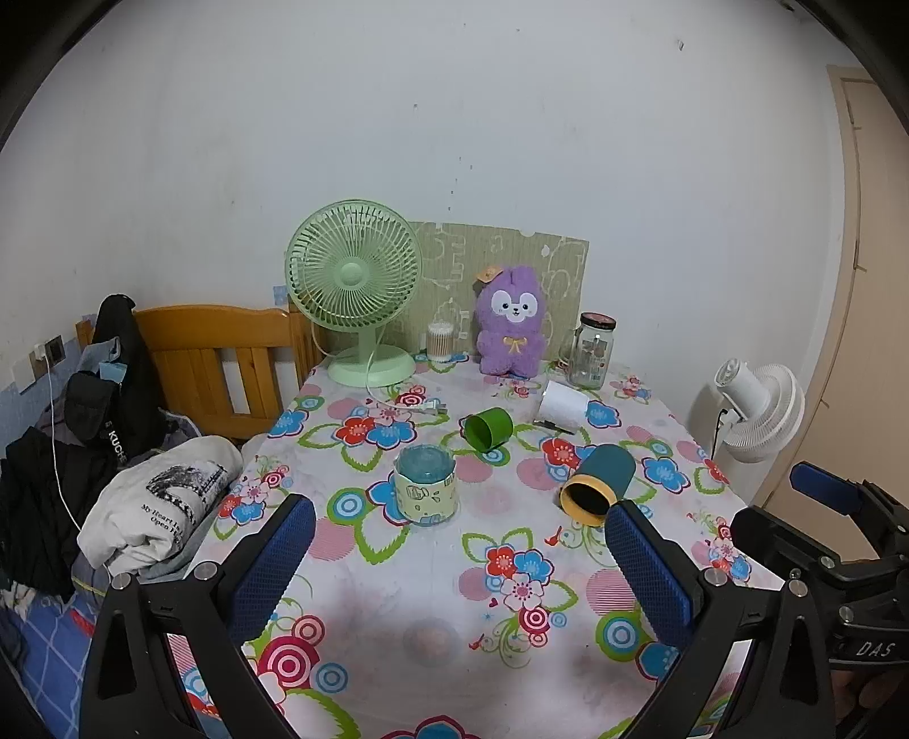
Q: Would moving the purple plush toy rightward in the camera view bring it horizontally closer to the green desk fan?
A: no
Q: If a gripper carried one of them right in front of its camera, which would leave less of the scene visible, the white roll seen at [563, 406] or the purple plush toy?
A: the purple plush toy
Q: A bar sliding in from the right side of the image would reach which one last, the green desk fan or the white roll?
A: the green desk fan
